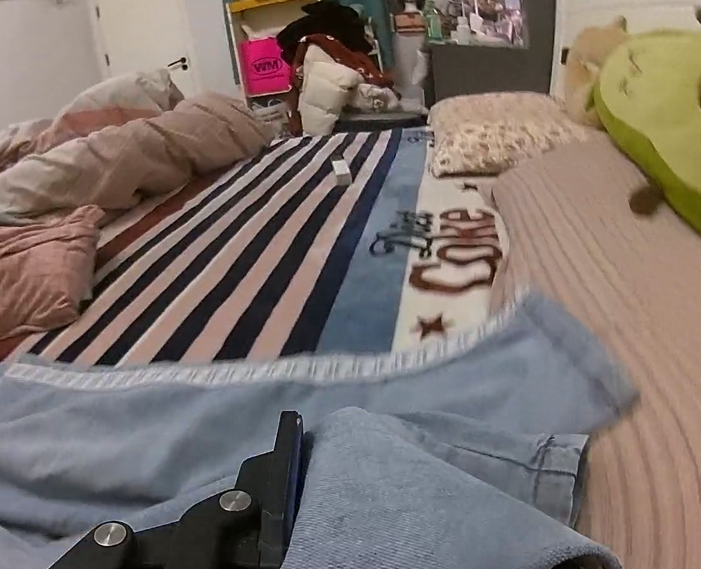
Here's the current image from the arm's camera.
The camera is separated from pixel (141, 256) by 58.2 centimeters.
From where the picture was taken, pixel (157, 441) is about 24.3 centimeters away.
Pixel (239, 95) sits 274.8 centimeters from the camera.
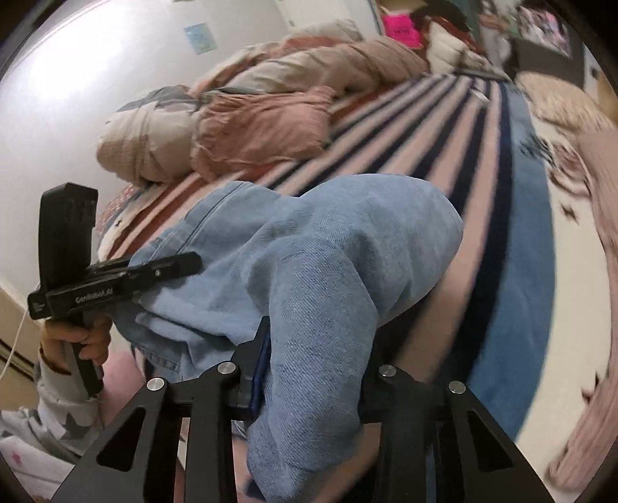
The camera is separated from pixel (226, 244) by 19.3 centimeters.
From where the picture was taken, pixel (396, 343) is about 17.0 centimeters away.
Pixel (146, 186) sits 71.3 centimeters from the camera.
